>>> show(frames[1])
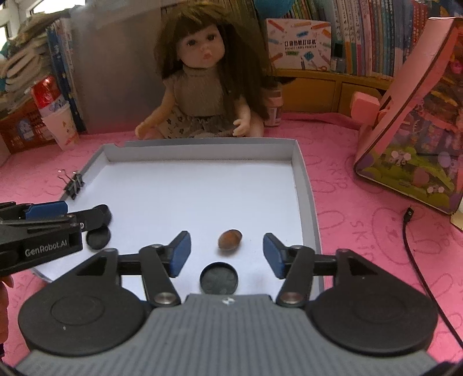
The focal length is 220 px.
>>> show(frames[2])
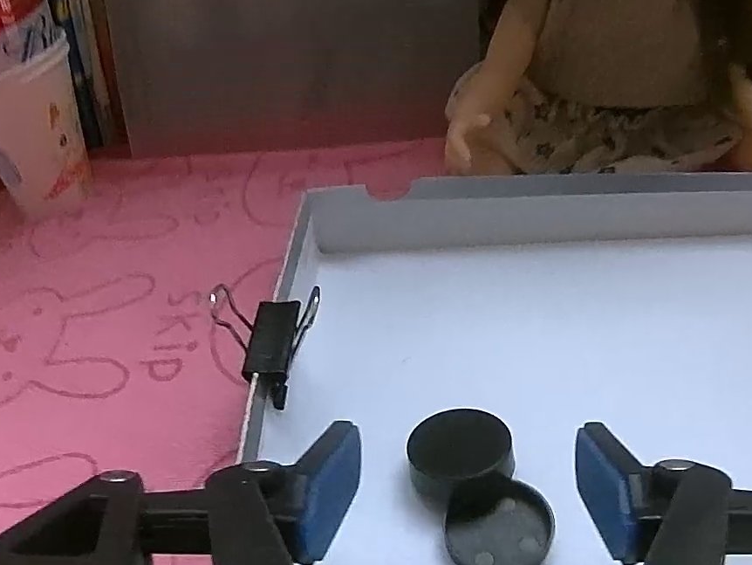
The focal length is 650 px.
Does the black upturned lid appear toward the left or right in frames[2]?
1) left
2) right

2

